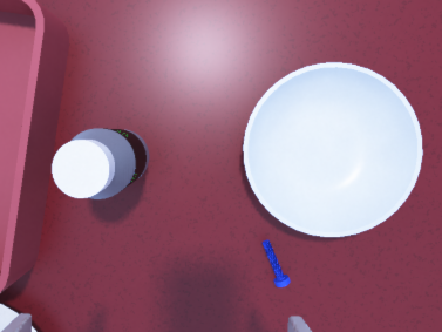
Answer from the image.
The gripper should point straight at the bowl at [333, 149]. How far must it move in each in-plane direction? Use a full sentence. You point straight at the bowl at [333, 149] after moving 11.8 centimeters to the right and 5.5 centimeters up.
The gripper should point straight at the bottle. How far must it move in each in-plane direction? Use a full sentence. You point straight at the bottle after moving 3.4 centimeters to the left and 5.3 centimeters up.
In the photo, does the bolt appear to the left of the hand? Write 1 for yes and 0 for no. 0
